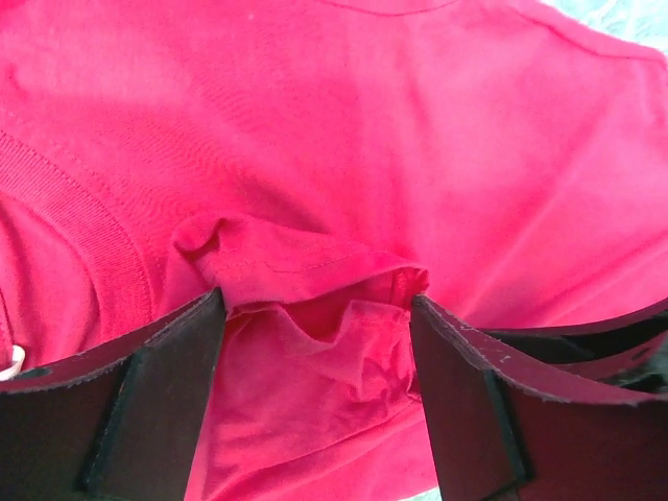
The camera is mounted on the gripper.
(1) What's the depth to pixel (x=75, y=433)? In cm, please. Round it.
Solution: 7 cm
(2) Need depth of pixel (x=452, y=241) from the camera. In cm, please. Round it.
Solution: 24 cm
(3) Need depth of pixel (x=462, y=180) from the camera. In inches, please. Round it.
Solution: 9 in
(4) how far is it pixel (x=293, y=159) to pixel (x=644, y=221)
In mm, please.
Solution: 303 mm
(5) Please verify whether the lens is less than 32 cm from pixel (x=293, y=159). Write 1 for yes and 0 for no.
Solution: 1
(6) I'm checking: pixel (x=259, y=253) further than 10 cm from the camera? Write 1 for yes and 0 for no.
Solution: 1
